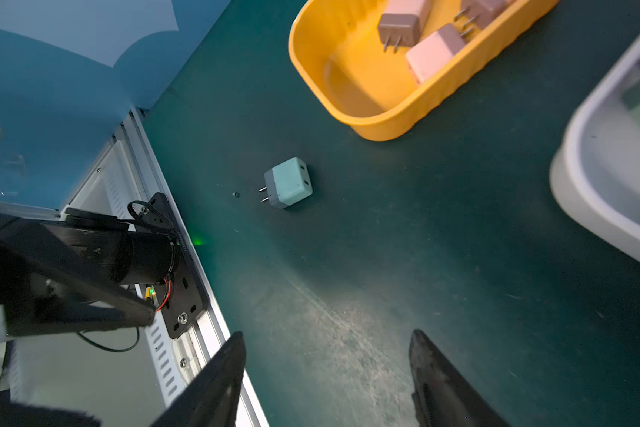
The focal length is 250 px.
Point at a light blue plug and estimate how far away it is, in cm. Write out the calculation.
Position in the image: (288, 182)
Opposite edges: (267, 193), (308, 173)
Size in the image = √((308 - 267)² + (193 - 173)²) = 46 px
Real size ≈ 5.1 cm
Distance from the camera = focal length · real size / size in the image = 250 · 5.1 / 46 = 27.7 cm
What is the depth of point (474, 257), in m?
0.211
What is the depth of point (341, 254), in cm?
25.9
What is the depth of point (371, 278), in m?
0.242
